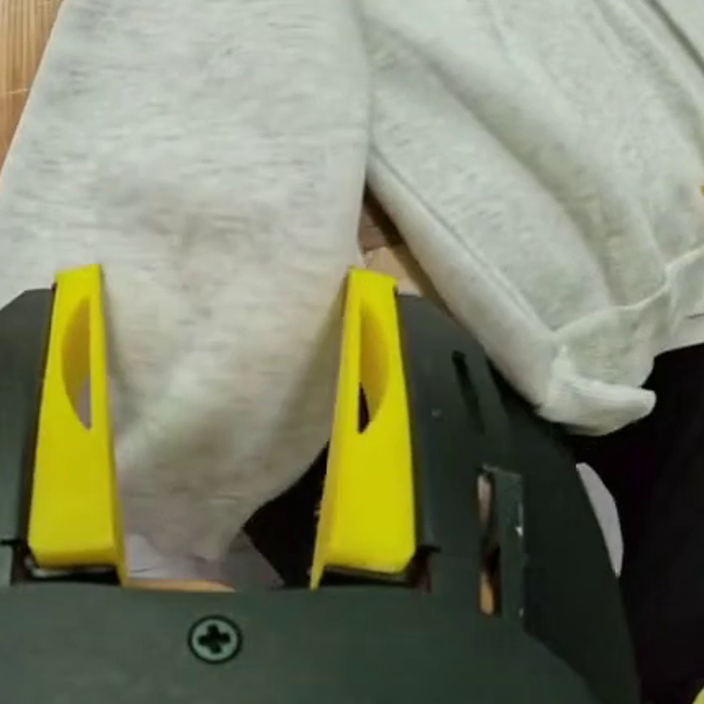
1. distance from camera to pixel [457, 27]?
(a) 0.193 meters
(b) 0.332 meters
b
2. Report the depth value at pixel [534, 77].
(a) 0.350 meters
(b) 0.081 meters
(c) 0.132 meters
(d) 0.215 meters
a
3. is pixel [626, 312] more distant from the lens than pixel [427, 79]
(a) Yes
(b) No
a
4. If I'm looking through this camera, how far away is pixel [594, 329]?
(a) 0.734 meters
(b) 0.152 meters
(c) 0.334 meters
c
